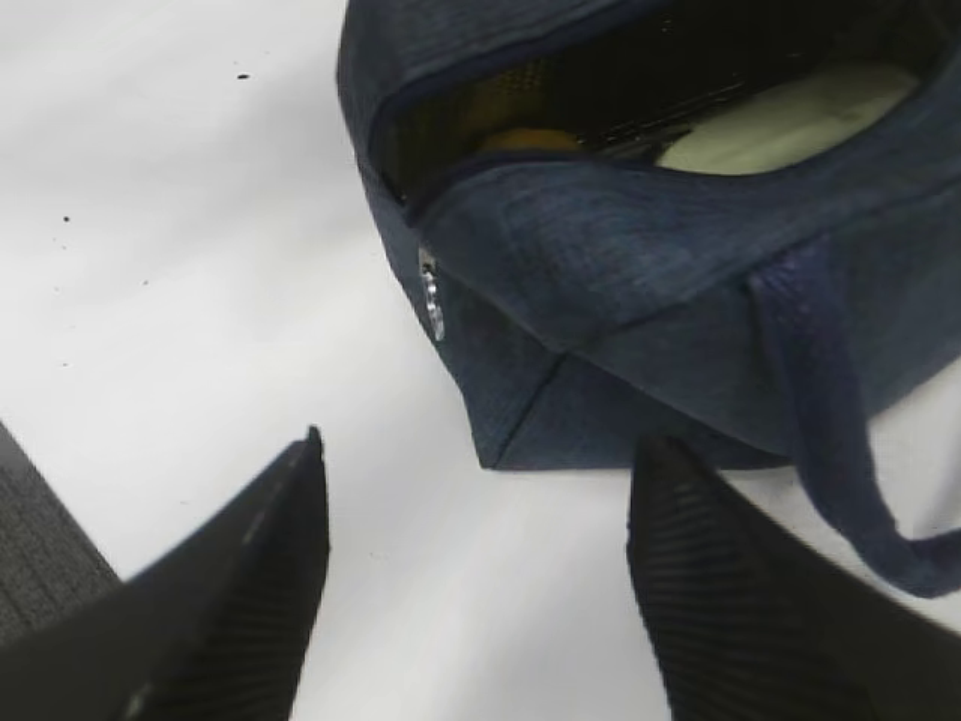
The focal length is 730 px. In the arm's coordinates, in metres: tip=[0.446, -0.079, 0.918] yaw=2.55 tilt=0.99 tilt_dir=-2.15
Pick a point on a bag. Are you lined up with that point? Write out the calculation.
Bag: at (676, 287)
Where the gripper would land if lowered vertically: (482, 651)
Offset right in the image ≈ 0.038 m
Offset up in the image ≈ 0.038 m
Image right, in the arm's axes = (cos(yaw), sin(yaw)) = (cos(2.55), sin(2.55)) = (-0.830, 0.558)
Image up, in the arm's axes = (-sin(yaw), cos(yaw)) = (-0.558, -0.830)
Move = offset right · image right + offset up · image up = 0.038 · (-0.830, 0.558) + 0.038 · (-0.558, -0.830) = (-0.053, -0.010) m
New position = tip + move = (0.446, -0.079) + (-0.053, -0.010) = (0.393, -0.089) m
Distance to move = √((-0.053)² + (-0.010)²) = 0.054 m
Lined up (within 0.02 m)? 0.054 ≥ 0.02, so no
